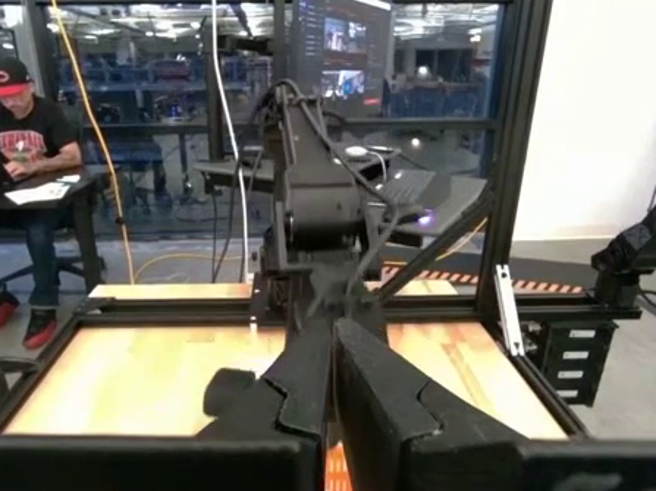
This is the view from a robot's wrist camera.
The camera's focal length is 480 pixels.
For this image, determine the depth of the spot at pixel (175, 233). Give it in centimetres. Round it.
359
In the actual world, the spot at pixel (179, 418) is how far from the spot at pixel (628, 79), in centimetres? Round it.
367
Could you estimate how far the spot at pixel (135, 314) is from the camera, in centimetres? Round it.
81
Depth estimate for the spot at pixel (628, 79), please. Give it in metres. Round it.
3.27
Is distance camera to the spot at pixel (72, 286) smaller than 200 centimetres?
no
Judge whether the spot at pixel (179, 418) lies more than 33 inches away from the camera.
no
